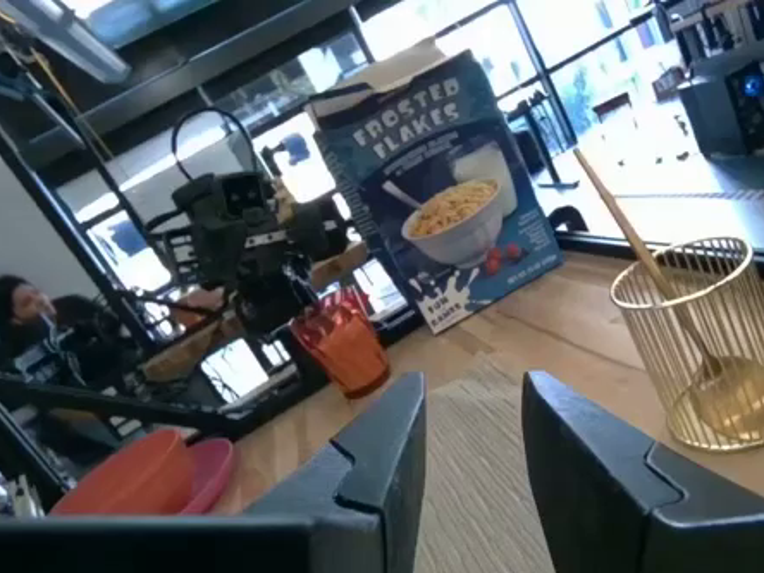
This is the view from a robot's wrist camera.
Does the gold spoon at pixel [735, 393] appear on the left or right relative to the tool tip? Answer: Right, no doubt.
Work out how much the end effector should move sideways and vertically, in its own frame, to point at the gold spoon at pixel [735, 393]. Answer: It's 18.0cm right and 11.1cm down in the gripper's frame.
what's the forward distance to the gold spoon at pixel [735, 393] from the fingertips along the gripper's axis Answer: Around 20.4cm to go.
